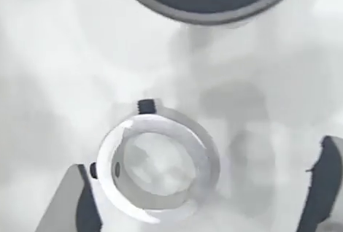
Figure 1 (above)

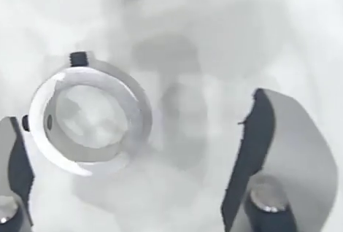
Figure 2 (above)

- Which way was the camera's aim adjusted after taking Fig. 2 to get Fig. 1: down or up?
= up
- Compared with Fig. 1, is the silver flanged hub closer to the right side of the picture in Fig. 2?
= no
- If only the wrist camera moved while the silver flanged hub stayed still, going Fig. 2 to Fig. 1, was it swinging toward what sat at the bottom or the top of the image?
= the top
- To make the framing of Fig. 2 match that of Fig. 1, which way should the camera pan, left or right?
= left
